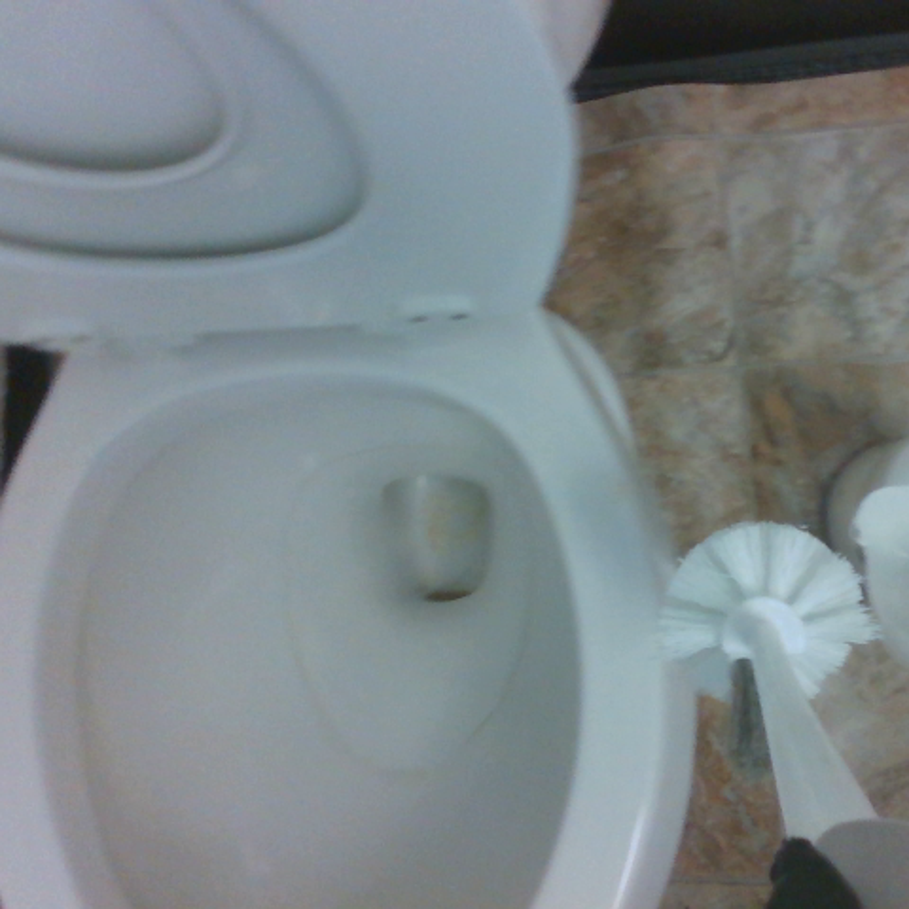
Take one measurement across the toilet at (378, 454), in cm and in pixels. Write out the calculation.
Actual span ≈ 31.4 cm
Edge pixels: (21, 454), (633, 454)
Span in pixels = 633 - 21 = 612 px
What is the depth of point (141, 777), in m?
0.630
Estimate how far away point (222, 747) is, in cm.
67.9
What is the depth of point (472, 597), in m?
0.784
